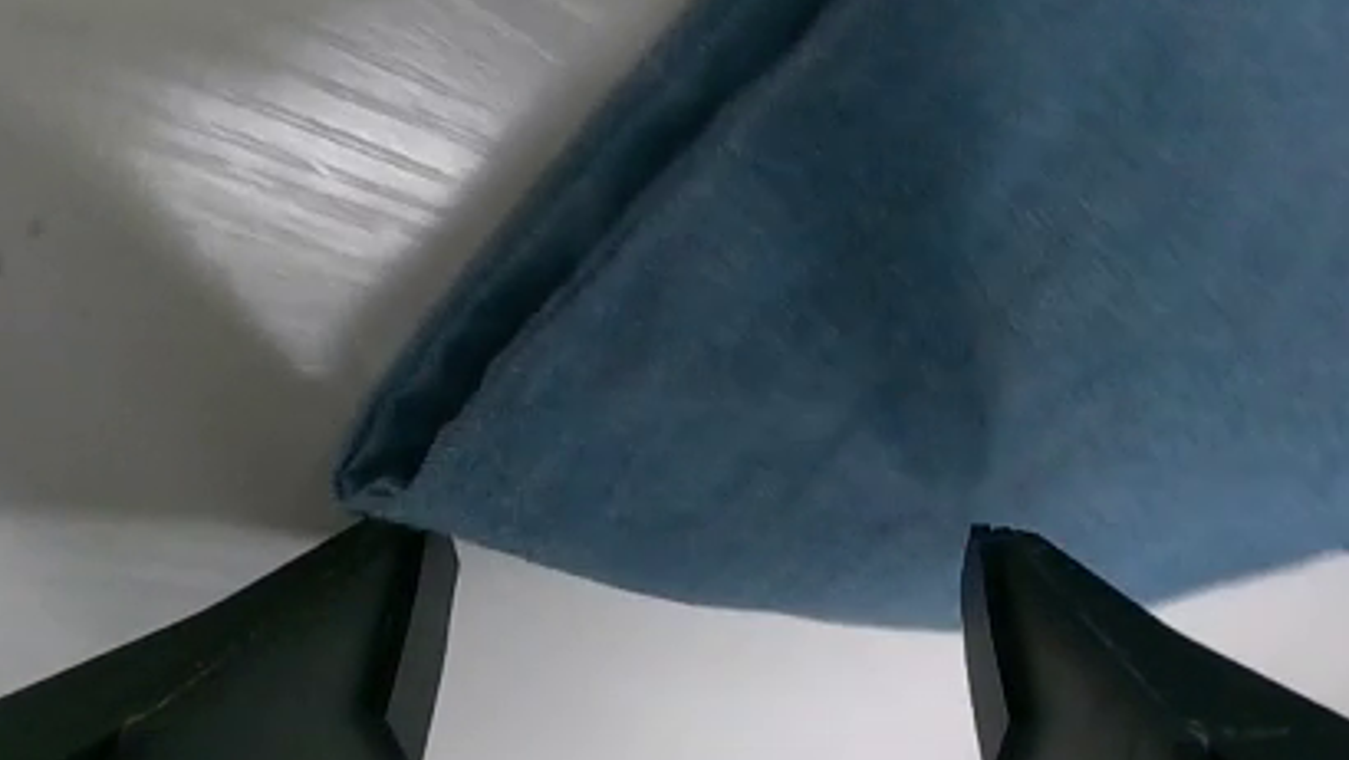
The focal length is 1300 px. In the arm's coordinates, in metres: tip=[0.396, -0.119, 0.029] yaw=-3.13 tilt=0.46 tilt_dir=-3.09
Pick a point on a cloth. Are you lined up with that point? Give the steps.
Cloth: at (1235, 146)
Spot straight below the gripper: (685, 526)
Gap right in the picture ≈ 0.065 m
Gap up in the picture ≈ 0.035 m
Picture right, in the arm's axes = (cos(yaw), sin(yaw)) = (cos(-3.13), sin(-3.13)) = (-1.000, -0.012)
Picture up, in the arm's axes = (-sin(yaw), cos(yaw)) = (0.012, -1.000)
Move = gap right × picture right + gap up × picture up = 0.065 × (-1.000, -0.012) + 0.035 × (0.012, -1.000) = (-0.065, -0.036) m
New position = tip + move = (0.396, -0.119) + (-0.065, -0.036) = (0.331, -0.155) m
Length of the move = √((-0.065)² + (-0.036)²) = 0.074 m
Lined up (within 0.02 m)? 0.074 ≥ 0.02, so no
